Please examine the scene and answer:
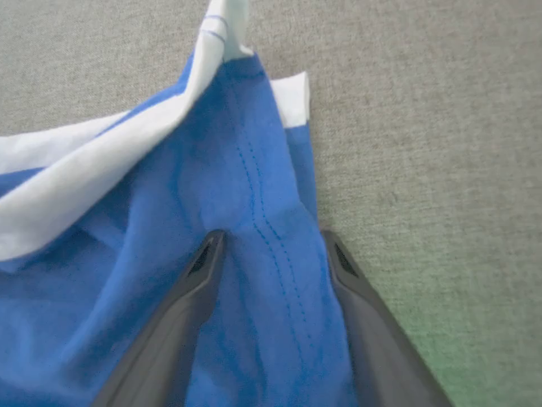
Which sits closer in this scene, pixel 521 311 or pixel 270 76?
pixel 521 311

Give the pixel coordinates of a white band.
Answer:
(25, 198)

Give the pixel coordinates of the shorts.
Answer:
(230, 186)

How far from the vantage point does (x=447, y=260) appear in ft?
0.297

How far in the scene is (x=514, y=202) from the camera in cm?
9.0

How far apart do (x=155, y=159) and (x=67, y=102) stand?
0.079 meters

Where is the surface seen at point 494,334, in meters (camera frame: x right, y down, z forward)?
(0.070, 0.041, 0.084)

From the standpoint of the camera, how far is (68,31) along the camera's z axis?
154 mm

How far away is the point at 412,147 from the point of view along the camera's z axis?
10.0cm

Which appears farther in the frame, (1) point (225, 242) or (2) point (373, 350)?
(1) point (225, 242)

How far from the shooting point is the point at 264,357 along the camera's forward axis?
8.9 centimetres

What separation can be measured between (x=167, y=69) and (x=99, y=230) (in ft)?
0.259

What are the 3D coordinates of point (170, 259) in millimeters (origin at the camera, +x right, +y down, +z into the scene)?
(-35, 19, 96)

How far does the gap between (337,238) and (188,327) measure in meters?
0.053

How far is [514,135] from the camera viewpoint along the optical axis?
0.312ft

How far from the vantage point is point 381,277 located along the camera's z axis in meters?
0.093

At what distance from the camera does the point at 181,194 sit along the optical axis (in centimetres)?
10.2

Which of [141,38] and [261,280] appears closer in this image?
[261,280]

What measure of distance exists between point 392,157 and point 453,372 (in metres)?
0.072
